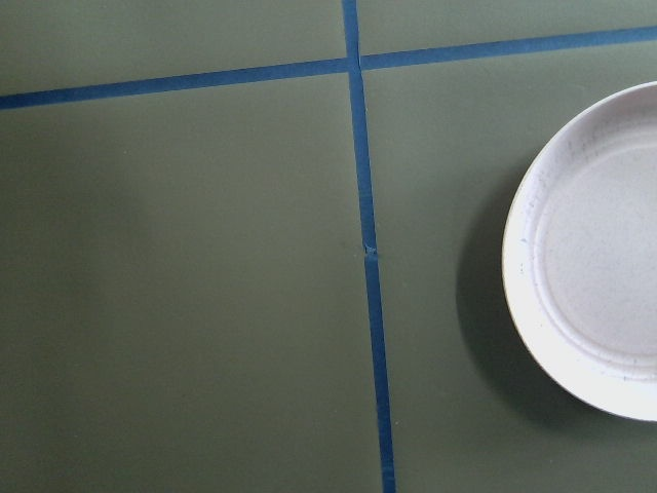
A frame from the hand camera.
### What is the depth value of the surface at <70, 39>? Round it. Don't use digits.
thirty-four centimetres

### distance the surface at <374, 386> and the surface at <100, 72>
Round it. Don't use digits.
thirty-one centimetres

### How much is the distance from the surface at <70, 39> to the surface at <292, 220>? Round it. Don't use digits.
twenty-one centimetres

